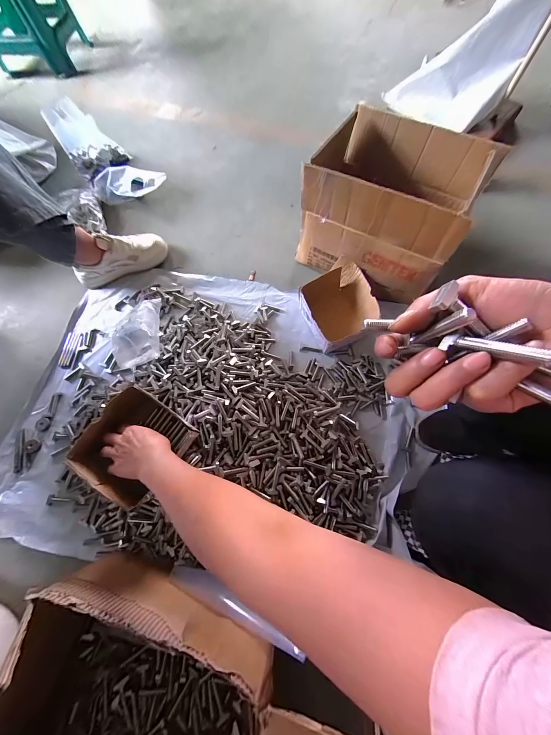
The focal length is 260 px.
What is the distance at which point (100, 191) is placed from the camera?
0.860m

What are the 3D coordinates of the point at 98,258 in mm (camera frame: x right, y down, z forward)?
(-465, -286, 674)

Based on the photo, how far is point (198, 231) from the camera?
0.843 m

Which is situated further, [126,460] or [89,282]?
[89,282]

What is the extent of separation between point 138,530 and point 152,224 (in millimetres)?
887

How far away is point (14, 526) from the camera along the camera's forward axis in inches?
20.74

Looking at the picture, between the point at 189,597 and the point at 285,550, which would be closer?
the point at 285,550

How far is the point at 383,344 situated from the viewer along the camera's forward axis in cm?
17.5

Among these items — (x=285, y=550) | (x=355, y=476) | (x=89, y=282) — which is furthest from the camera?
(x=89, y=282)

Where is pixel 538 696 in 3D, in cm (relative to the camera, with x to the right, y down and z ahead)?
(9.7, 12.2, 9.5)

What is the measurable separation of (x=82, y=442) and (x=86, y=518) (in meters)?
0.246

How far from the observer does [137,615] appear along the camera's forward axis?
0.340m

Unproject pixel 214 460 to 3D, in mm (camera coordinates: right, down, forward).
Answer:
(-117, 178, 491)

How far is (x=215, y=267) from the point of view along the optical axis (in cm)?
81.2

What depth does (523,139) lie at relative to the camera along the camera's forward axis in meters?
0.926

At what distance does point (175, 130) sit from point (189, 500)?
1413 millimetres

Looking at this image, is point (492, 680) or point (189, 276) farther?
point (189, 276)

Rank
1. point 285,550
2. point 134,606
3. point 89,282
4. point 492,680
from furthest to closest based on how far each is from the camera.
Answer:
point 89,282
point 134,606
point 285,550
point 492,680

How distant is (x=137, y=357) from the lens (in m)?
0.605

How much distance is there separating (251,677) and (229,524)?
0.238 meters

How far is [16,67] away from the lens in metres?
1.209

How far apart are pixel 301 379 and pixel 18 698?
2.247ft

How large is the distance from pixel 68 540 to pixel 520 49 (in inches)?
70.30
